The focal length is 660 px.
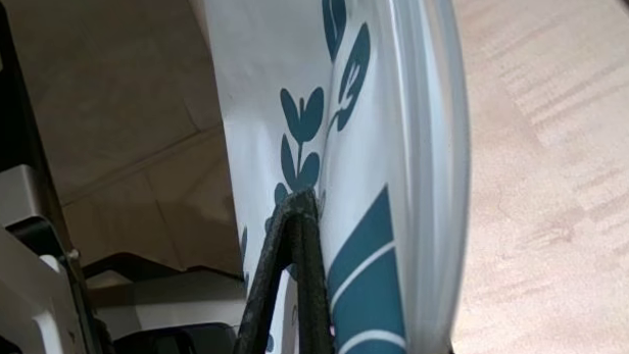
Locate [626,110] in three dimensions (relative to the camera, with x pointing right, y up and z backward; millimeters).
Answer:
(151, 32, -333)

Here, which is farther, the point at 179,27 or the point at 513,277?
the point at 179,27

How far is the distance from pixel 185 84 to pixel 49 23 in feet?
1.368

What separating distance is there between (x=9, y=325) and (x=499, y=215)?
31.8 centimetres

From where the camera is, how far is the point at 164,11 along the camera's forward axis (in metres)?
1.471

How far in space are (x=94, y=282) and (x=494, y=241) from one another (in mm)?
743

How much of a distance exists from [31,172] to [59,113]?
0.933 m

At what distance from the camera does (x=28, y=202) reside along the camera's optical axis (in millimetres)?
507

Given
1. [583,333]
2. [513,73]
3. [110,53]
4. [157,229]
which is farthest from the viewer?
[110,53]

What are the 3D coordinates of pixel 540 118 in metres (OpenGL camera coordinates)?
(0.112, 0.028, -0.337)

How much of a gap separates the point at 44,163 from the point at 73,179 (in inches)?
30.73

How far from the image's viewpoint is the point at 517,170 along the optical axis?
12.79 inches

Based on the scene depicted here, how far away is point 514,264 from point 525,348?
0.039m

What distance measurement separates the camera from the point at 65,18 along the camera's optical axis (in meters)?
1.520

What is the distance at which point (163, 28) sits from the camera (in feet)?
4.757

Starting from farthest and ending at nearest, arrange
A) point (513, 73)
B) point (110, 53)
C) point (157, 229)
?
point (110, 53), point (157, 229), point (513, 73)

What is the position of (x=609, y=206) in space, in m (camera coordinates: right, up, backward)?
(0.135, -0.014, -0.311)

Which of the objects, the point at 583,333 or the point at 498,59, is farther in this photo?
the point at 498,59

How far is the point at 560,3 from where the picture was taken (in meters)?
0.369

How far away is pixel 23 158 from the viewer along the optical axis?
0.538m

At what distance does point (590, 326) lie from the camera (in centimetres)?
28.5

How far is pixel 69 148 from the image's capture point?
4.404 feet
